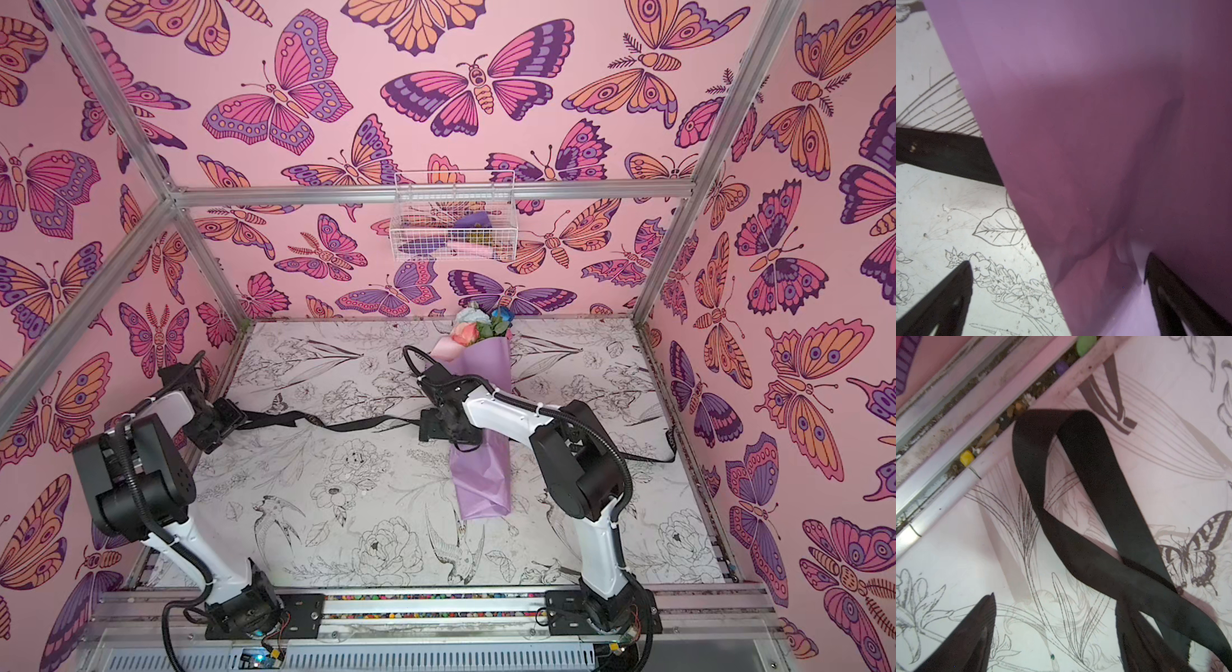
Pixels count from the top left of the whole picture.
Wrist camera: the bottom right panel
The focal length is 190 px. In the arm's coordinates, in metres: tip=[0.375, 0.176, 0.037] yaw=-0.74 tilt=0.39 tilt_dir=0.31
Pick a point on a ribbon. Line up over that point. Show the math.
Ribbon: pixel (1113, 498)
Going straight down, the gripper lands at: (1043, 578)
Offset right in the picture ≈ 0.043 m
Offset up in the picture ≈ 0.048 m
Picture right, in the arm's axes = (cos(yaw), sin(yaw)) = (cos(-0.74), sin(-0.74)) = (0.738, -0.674)
Picture up, in the arm's axes = (-sin(yaw), cos(yaw)) = (0.674, 0.738)
Move = offset right * picture right + offset up * picture up = 0.043 * (0.738, -0.674) + 0.048 * (0.674, 0.738) = (0.064, 0.006) m
Goal = tip + move = (0.375, 0.176) + (0.064, 0.006) = (0.439, 0.182) m
Distance to move = sqrt(0.064^2 + 0.006^2) = 0.064 m
Lined up before moving (within 0.02 m)? 0.064 >= 0.02, so no
